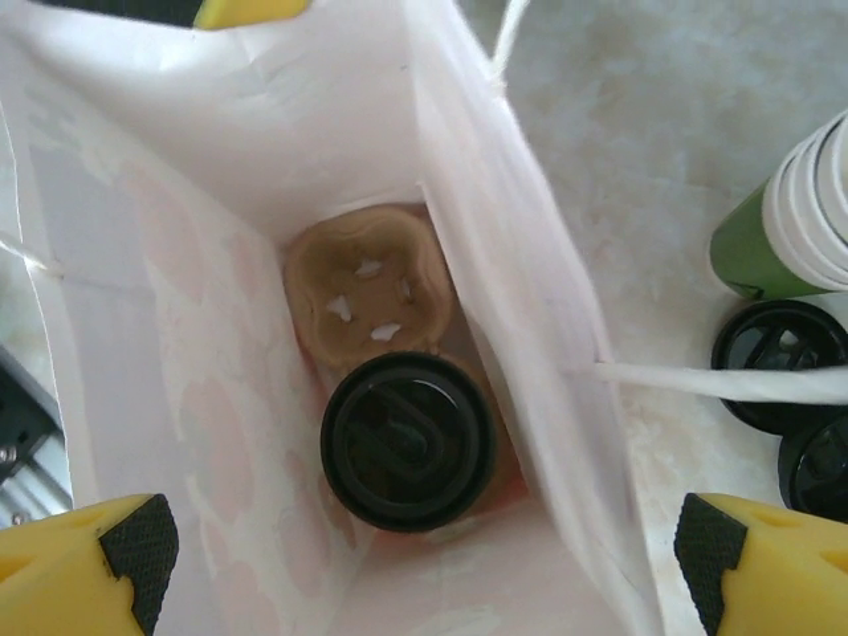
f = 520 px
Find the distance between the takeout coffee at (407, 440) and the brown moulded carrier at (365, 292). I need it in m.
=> 0.135
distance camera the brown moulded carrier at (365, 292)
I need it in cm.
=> 36.1
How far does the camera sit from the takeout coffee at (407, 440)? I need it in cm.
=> 25.6
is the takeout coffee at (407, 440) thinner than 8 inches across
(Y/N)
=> Y
